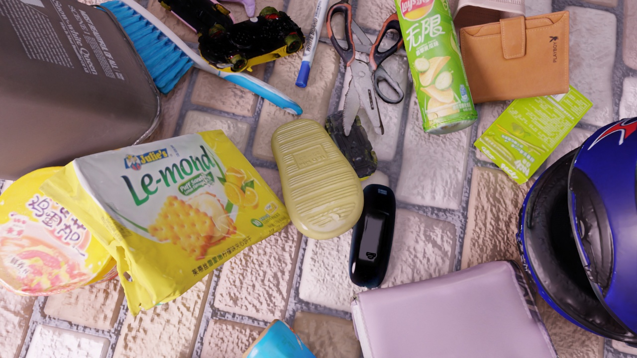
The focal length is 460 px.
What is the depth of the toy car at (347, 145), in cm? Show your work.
Edge pixels: (334, 112), (374, 171)
True span ≈ 9.5 cm
Span in pixels = sqrt((374 - 334)^2 + (171 - 112)^2) = 71 px
Depth = focal length * true span / span in pixels = 460 * 9.5 / 71 = 61.5 cm
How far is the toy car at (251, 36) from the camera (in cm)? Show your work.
Edge pixels: (202, 58), (297, 25)
True span ≈ 13.6 cm
Span in pixels = sqrt((297 - 202)^2 + (58 - 25)^2) = 101 px
Depth = focal length * true span / span in pixels = 460 * 13.6 / 101 = 61.9 cm
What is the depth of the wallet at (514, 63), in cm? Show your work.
Edge pixels: (462, 56), (569, 56)
True span ≈ 14.1 cm
Span in pixels = 569 - 462 = 107 px
Depth = focal length * true span / span in pixels = 460 * 14.1 / 107 = 60.6 cm
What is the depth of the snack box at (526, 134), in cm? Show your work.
Edge pixels: (570, 85), (499, 167)
True span ≈ 15.0 cm
Span in pixels = sqrt((570 - 499)^2 + (167 - 85)^2) = 108 px
Depth = focal length * true span / span in pixels = 460 * 15.0 / 108 = 63.9 cm
